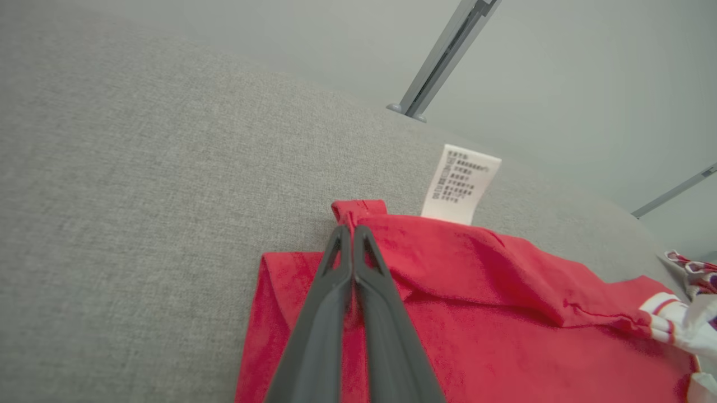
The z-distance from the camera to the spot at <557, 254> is 26.3 centimetres.
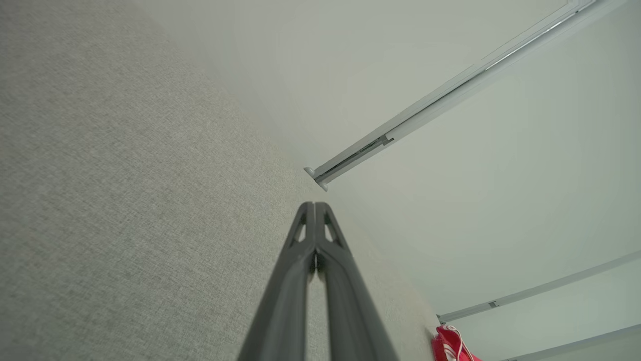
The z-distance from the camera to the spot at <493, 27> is 57.6 centimetres.
